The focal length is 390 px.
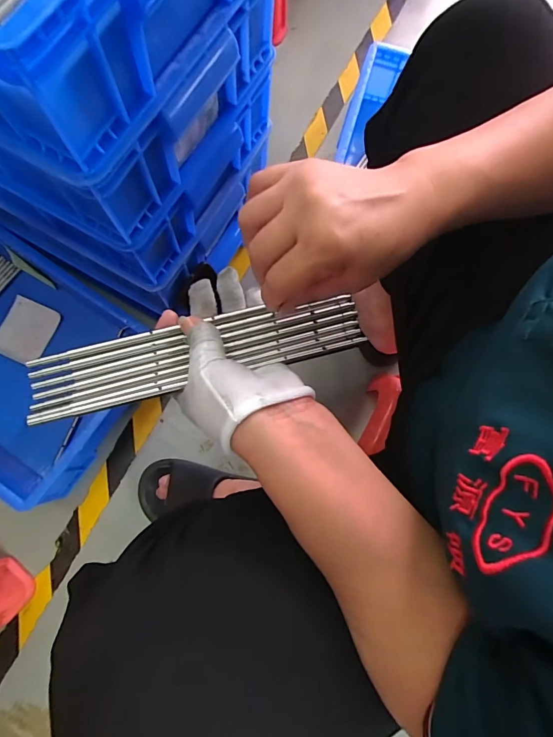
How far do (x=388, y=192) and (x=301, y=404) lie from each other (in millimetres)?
144

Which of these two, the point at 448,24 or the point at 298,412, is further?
the point at 448,24

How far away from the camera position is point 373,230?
0.23 m

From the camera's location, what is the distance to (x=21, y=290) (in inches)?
27.23

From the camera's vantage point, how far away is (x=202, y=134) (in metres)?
0.42

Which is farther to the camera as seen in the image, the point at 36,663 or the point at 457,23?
the point at 36,663

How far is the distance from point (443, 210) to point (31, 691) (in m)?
0.81

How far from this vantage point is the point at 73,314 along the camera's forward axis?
2.276 feet

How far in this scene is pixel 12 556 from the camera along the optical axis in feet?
2.00

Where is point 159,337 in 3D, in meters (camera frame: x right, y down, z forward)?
(-0.090, -0.024, 0.301)

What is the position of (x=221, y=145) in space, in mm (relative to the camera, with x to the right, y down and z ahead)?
(-66, -265, 467)

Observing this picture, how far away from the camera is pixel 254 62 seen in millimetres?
442

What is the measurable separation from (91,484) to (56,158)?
0.51 meters

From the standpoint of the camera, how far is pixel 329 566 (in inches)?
9.57

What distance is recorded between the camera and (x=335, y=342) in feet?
1.04

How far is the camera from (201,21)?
33.5 centimetres

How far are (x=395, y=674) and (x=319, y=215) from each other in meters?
0.27

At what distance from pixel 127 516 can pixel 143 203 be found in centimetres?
47.4

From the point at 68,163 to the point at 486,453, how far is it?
0.34m

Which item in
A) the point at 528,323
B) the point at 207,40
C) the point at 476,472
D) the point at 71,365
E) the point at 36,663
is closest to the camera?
the point at 476,472

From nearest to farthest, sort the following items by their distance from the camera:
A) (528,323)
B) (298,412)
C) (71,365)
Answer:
(528,323), (298,412), (71,365)

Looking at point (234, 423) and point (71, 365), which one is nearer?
point (234, 423)

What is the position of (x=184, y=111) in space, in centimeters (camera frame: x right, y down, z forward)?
(-8.3, -23.0, 35.3)
